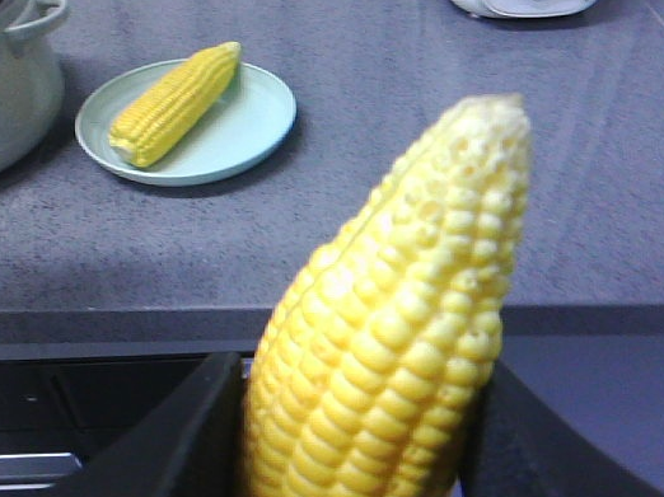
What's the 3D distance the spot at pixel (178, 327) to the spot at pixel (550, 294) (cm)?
27.7

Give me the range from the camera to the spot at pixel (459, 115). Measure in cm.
9.6

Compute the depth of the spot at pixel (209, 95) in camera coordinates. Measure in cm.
60.6

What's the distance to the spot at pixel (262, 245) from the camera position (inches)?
19.7

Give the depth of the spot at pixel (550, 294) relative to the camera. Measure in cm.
45.3

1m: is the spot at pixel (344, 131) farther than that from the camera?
No

